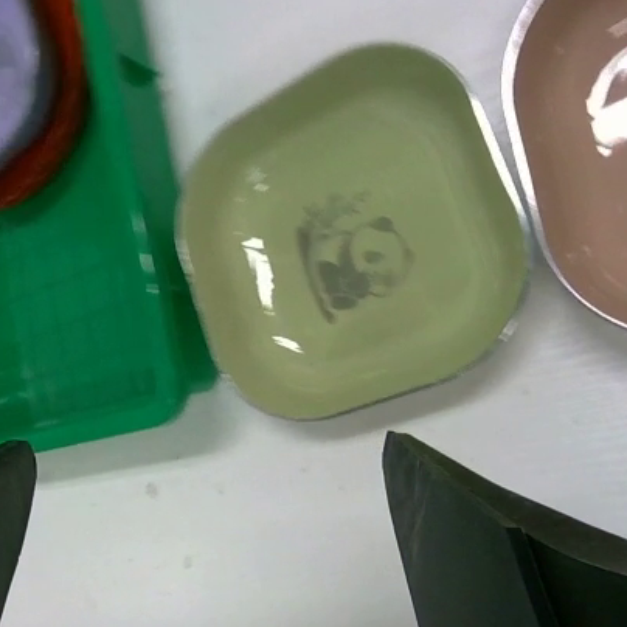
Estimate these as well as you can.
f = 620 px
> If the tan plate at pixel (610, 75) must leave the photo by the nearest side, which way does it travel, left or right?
right
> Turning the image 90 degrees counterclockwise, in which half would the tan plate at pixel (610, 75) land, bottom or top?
top
